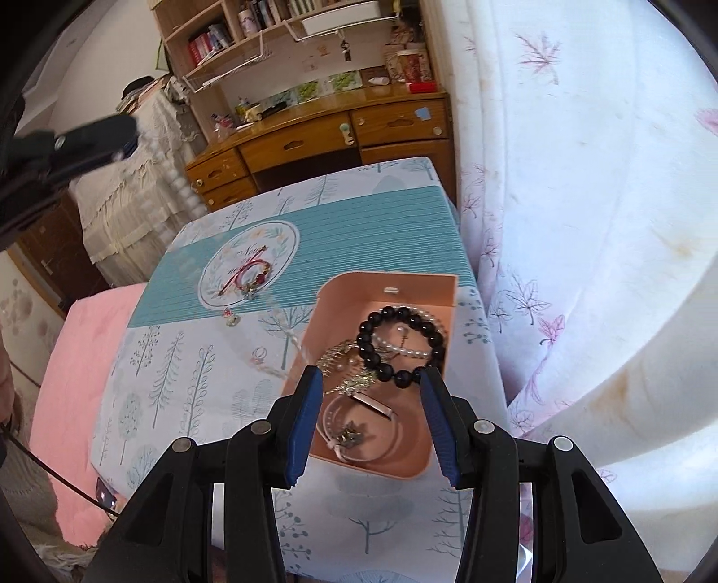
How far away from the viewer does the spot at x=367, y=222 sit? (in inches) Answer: 16.0
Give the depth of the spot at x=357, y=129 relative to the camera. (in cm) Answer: 85.0
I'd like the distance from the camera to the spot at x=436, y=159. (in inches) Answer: 35.9
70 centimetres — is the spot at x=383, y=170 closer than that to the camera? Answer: yes
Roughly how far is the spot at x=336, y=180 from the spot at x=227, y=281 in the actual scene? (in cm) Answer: 30.0
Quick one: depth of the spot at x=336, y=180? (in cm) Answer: 52.5
